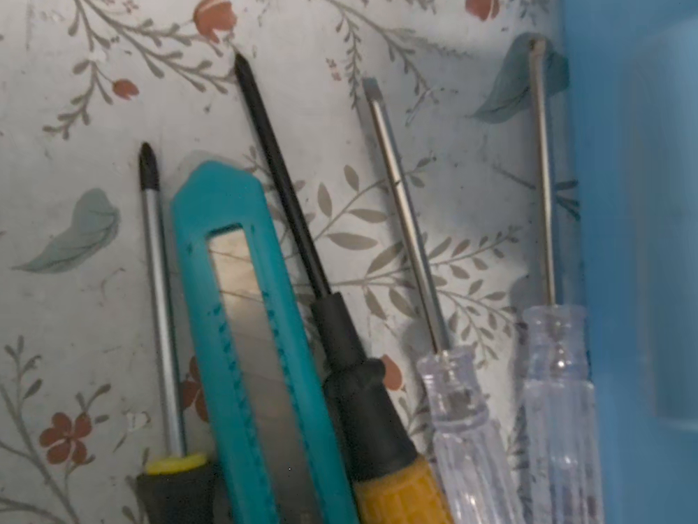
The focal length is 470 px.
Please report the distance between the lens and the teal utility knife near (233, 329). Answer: About 11.5 cm.
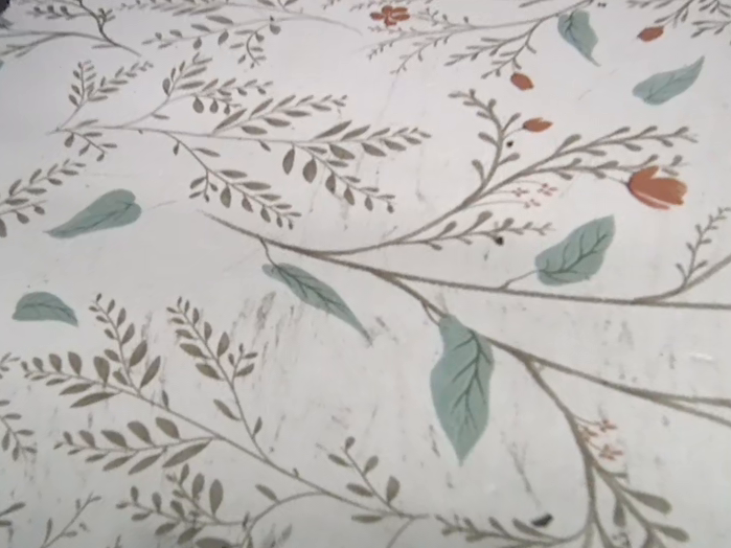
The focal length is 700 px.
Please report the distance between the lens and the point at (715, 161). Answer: About 23.2 cm.
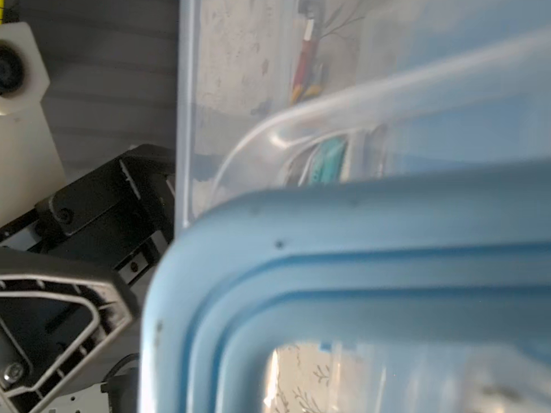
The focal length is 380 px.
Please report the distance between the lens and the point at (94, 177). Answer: About 18.2 cm.
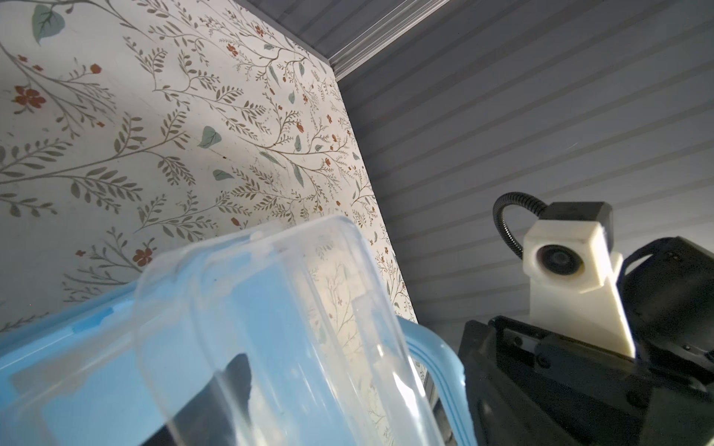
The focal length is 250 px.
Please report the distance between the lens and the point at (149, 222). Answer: About 19.6 cm.
